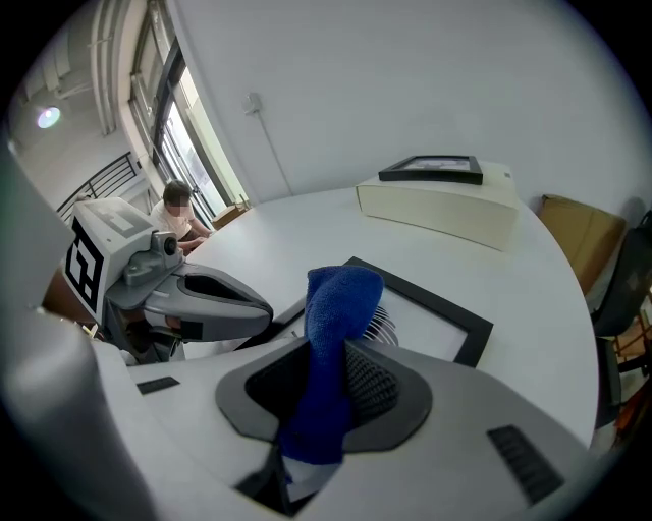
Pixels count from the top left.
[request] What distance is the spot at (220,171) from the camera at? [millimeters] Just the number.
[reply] 1405
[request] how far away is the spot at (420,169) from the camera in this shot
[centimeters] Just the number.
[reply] 18.5
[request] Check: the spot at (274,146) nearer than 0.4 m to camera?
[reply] No
